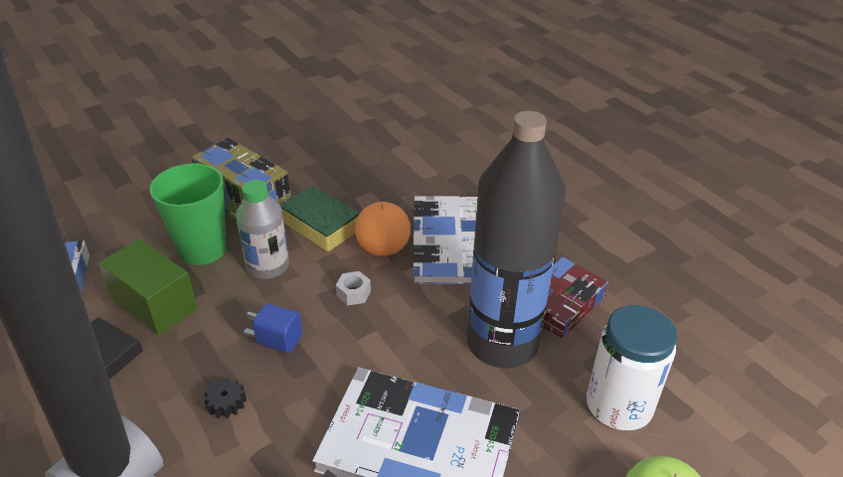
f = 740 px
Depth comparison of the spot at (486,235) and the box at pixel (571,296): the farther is the box at pixel (571,296).
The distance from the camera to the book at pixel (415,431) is 77.5 centimetres.
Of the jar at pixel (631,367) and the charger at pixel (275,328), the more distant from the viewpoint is the charger.
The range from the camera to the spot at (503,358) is 85.4 centimetres.
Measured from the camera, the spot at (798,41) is 151.9 centimetres away.
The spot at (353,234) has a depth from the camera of 104.0 centimetres.
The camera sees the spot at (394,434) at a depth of 77.2 centimetres.
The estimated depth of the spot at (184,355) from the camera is 87.5 centimetres.
